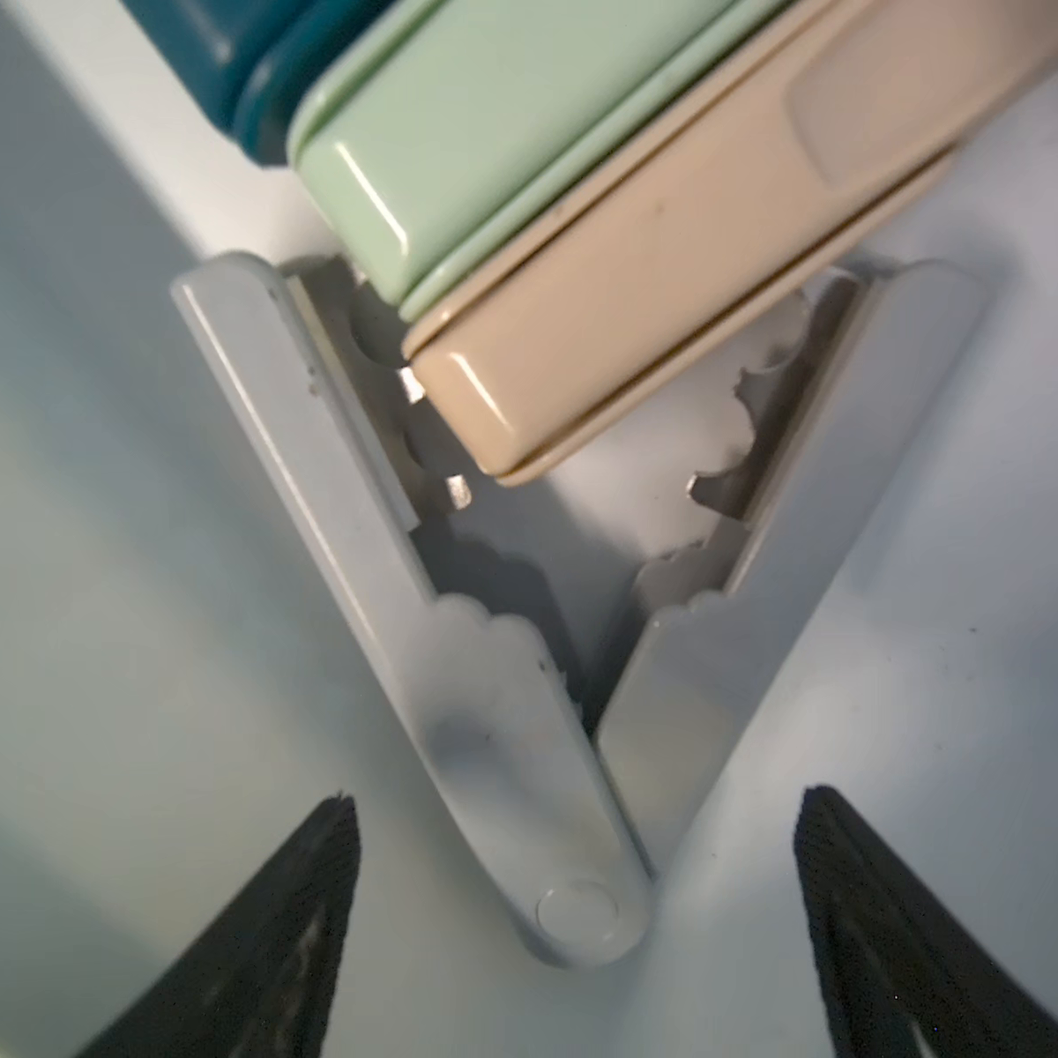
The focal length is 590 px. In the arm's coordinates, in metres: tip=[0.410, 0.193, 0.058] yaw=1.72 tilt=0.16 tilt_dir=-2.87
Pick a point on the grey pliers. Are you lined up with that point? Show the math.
Grey pliers: pixel (514, 732)
Going straight down, the gripper lands at: (578, 780)
Error right in the picture ≈ -0.012 m
Error up in the picture ≈ 0.009 m
Picture right, in the arm's axes = (cos(yaw), sin(yaw)) = (cos(1.72), sin(1.72)) = (-0.149, 0.989)
Picture up, in the arm's axes = (-sin(yaw), cos(yaw)) = (-0.989, -0.149)
Move = error right * picture right + error up * picture up = -0.012 * (-0.149, 0.989) + 0.009 * (-0.989, -0.149) = (-0.007, -0.013) m
Goal = tip + move = (0.410, 0.193) + (-0.007, -0.013) = (0.403, 0.180) m
Length of the move = sqrt((-0.007)^2 + (-0.013)^2) = 0.015 m
Lined up (within 0.02 m)? 0.015 < 0.02, so yes
